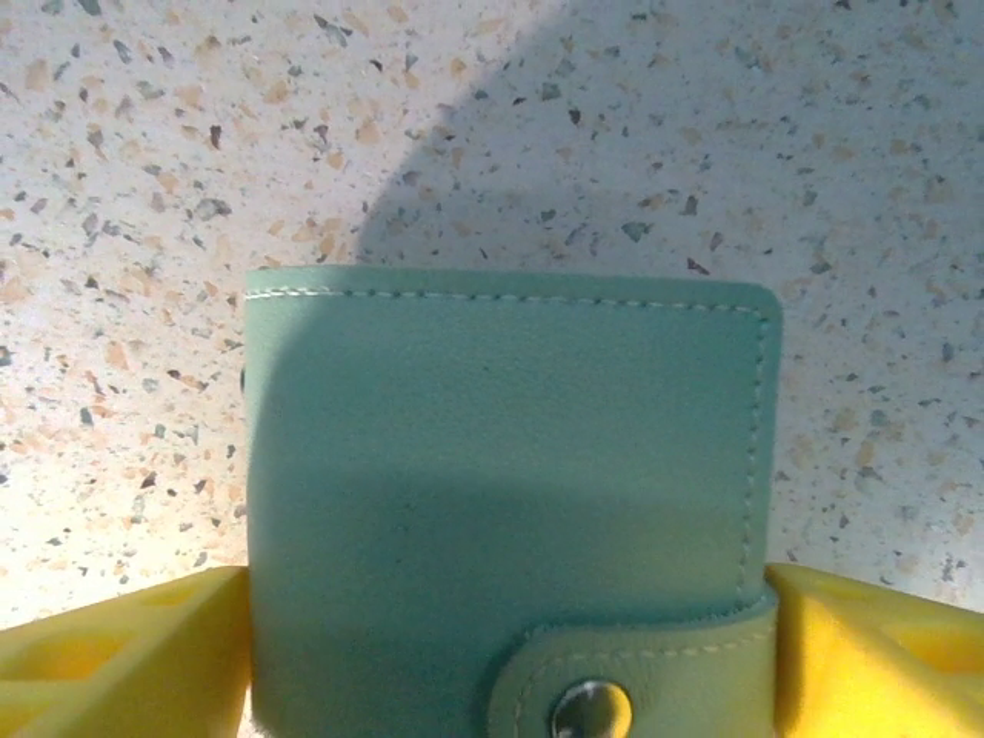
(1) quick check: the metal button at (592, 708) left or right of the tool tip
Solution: Right
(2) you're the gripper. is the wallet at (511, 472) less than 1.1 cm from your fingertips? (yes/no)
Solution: No
